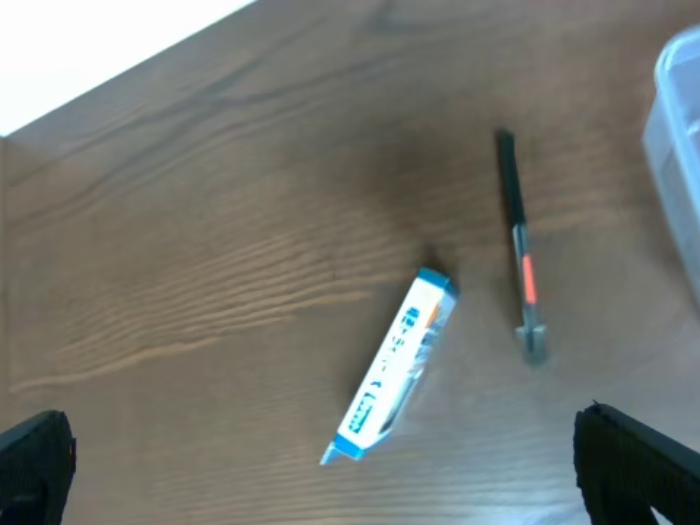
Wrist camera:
From the camera's point of view, is the point at [298, 422] or the point at [123, 416] farther away? Format: JSON

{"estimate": "point at [123, 416]"}

Tell me the distance from the viewpoint to the point at [358, 238]. Measure in centimeters. Format: JSON

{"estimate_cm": 42.0}

Which would the camera see as farther away: the point at [253, 413] or the point at [516, 328]? Format: JSON

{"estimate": "point at [253, 413]"}

Which one is closer to the lens, the point at [489, 75] or the point at [57, 94], in this image? Format: JSON

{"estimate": "point at [489, 75]"}

How much distance lies between the point at [123, 416] and the point at [57, 94], point to point? Measure in centimeters. Format: JSON

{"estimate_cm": 40.2}

